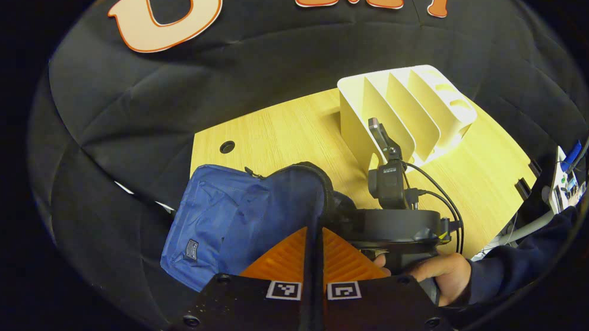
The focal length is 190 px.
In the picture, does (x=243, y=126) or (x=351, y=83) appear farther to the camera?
(x=243, y=126)

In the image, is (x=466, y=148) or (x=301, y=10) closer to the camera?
(x=301, y=10)

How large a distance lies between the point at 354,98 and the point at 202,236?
1.720 ft

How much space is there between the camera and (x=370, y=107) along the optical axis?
1.495ft

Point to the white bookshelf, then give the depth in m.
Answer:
(405, 107), 0.414 m

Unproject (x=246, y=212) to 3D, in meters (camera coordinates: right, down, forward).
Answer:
(-0.089, 0.099, 0.333)

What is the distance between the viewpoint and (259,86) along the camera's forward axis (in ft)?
1.85

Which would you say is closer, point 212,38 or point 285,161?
point 212,38

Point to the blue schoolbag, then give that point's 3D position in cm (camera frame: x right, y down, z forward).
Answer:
(239, 220), at (-10.3, 11.7, 33.1)

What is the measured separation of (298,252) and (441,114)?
1.656 ft

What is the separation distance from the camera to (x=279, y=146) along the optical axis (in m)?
0.58

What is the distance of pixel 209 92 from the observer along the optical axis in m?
0.52

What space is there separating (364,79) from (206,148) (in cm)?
57.2

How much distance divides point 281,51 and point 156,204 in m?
0.85

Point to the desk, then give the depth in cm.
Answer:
(287, 131), 60.8 cm

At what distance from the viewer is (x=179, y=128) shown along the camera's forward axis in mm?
600

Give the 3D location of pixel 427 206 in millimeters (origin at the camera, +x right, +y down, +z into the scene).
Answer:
(331, 127, 384)

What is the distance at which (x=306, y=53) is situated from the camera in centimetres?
47.6

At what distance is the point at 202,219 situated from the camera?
1.125 feet

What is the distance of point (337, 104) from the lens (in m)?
0.64
